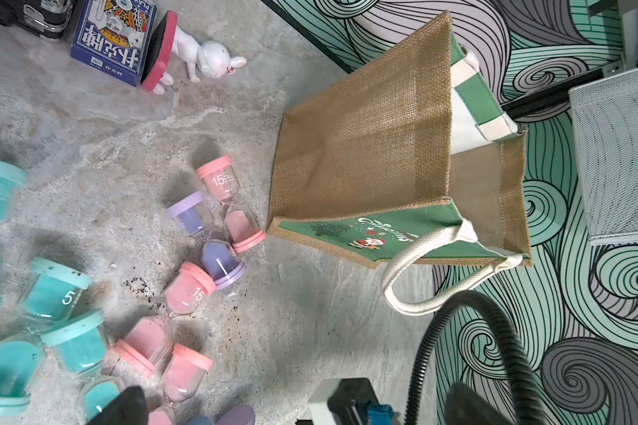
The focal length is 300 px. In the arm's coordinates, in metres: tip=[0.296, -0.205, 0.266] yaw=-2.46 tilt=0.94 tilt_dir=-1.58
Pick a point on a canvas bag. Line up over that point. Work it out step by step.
Canvas bag: at (374, 155)
Where the gripper would land: (115, 326)
Gap right in the image ≈ 0.181 m
Gap up in the image ≈ 0.156 m
Image right, in the arm's axes = (cos(yaw), sin(yaw)) = (cos(-2.46), sin(-2.46)) = (-0.777, -0.630)
Image up, in the arm's axes = (-sin(yaw), cos(yaw)) = (0.630, -0.777)
Move = gap right × image right + gap up × image up = 0.181 × (-0.777, -0.630) + 0.156 × (0.630, -0.777) = (-0.042, -0.235) m
Goal = tip + move = (0.296, -0.205) + (-0.042, -0.235) = (0.254, -0.440) m
Length of the move = √((-0.042)² + (-0.235)²) = 0.239 m
Lined up before the move (within 0.02 m)? 0.239 ≥ 0.02, so no
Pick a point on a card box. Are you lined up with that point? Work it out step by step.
Card box: at (114, 28)
Where the gripper would land: (115, 326)
Gap right in the image ≈ -0.035 m
Gap up in the image ≈ 0.270 m
Image right, in the arm's axes = (cos(yaw), sin(yaw)) = (cos(-2.46), sin(-2.46)) = (-0.777, -0.630)
Image up, in the arm's axes = (-sin(yaw), cos(yaw)) = (0.630, -0.777)
Move = gap right × image right + gap up × image up = -0.035 × (-0.777, -0.630) + 0.270 × (0.630, -0.777) = (0.197, -0.188) m
Goal = tip + move = (0.296, -0.205) + (0.197, -0.188) = (0.493, -0.393) m
Length of the move = √(0.197² + (-0.188)²) = 0.272 m
Lined up (within 0.02 m)? 0.272 ≥ 0.02, so no
